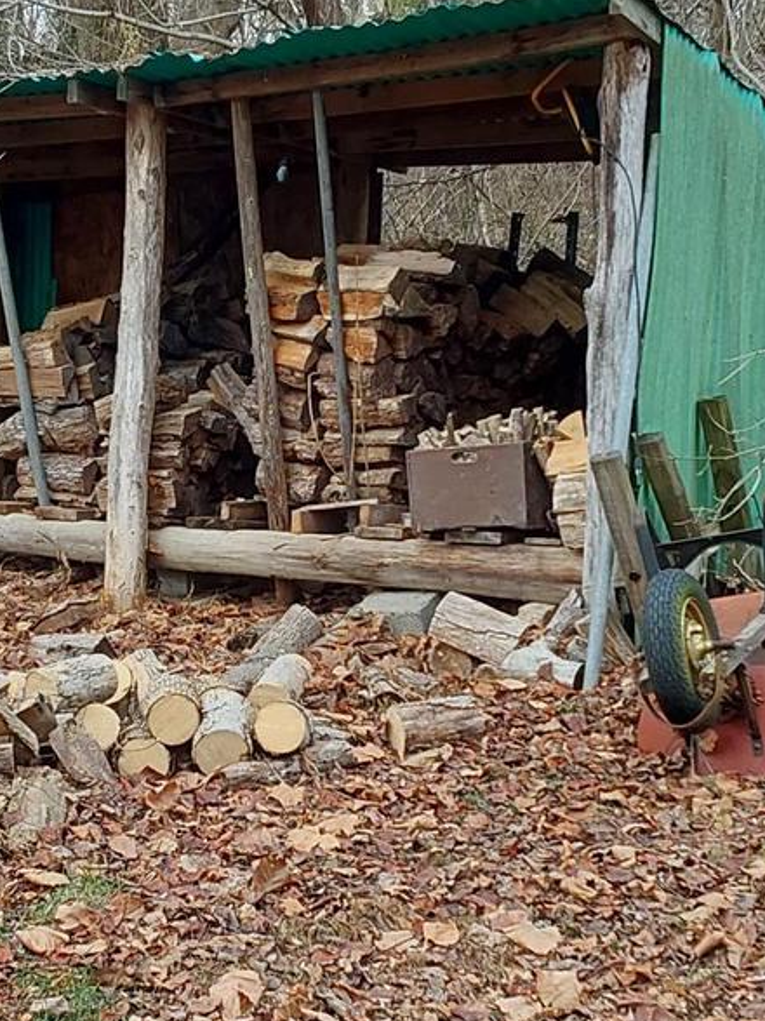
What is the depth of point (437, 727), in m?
5.385
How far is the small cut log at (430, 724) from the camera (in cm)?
545.0
